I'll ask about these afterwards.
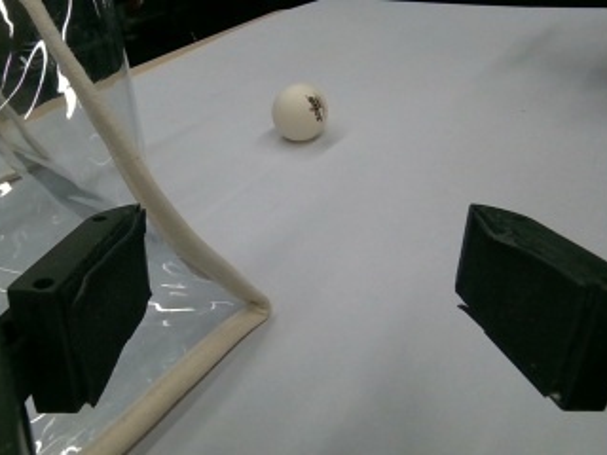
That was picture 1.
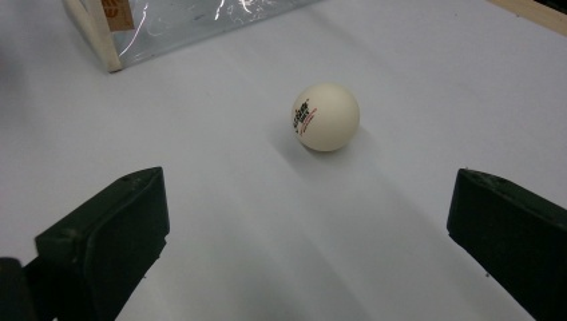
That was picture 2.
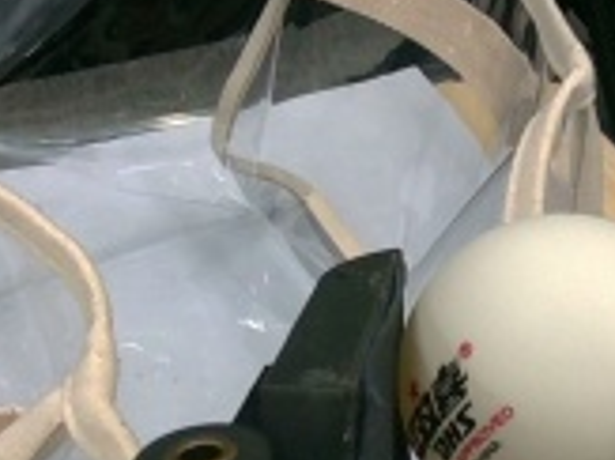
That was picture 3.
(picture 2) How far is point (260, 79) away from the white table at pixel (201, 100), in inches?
1.8

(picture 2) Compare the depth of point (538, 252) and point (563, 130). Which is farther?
point (563, 130)

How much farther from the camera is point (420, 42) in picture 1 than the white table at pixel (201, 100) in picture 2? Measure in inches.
10.2

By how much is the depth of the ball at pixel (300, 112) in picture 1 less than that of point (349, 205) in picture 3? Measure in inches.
6.1

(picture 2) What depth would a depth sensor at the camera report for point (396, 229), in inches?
6.0

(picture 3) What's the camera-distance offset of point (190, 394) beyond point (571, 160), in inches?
6.6

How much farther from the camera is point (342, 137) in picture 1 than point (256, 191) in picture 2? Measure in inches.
5.7

